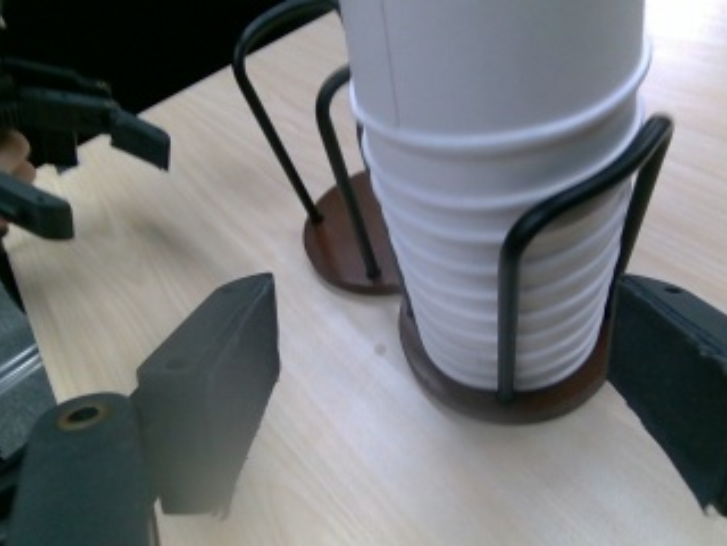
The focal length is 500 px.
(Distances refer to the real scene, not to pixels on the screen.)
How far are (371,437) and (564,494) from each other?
0.282ft

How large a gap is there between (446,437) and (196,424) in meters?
0.169

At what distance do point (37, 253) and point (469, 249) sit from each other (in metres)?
0.380

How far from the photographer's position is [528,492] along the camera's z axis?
0.642ft

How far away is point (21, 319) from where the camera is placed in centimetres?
139.6

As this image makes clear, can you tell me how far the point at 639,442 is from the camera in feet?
0.641

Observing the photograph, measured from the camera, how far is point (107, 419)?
64mm

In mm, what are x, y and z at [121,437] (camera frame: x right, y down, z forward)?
(-28, 20, 60)

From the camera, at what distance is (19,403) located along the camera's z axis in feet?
3.943

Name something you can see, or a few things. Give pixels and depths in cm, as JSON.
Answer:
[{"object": "cups", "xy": [498, 228], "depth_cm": 13.7}]

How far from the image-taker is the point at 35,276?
1.247 ft

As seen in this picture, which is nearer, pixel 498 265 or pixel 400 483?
pixel 498 265

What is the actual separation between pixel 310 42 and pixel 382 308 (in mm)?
385

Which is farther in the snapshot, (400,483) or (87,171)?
(87,171)

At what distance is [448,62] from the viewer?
4.34 inches

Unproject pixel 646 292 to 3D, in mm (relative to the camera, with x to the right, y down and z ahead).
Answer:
(51, 3, 85)

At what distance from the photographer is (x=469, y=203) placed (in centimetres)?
13.2

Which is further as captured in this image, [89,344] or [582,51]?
[89,344]
